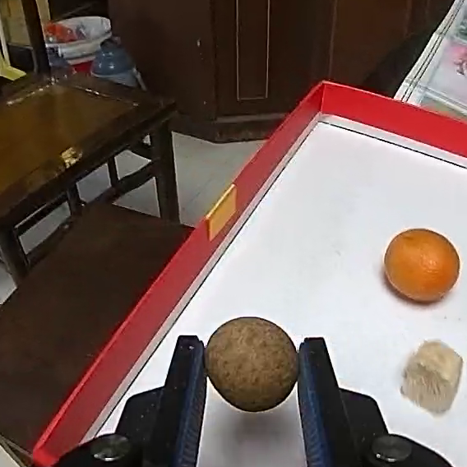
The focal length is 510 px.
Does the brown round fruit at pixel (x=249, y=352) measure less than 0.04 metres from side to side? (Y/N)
Y

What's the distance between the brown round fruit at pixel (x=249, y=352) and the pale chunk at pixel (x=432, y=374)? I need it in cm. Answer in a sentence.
From the brown round fruit at pixel (x=249, y=352) to the pale chunk at pixel (x=432, y=374) it is 8.1 centimetres.

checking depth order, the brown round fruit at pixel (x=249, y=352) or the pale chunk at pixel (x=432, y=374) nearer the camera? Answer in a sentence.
Comparing the brown round fruit at pixel (x=249, y=352) and the pale chunk at pixel (x=432, y=374), the smaller distance from the camera belongs to the brown round fruit.

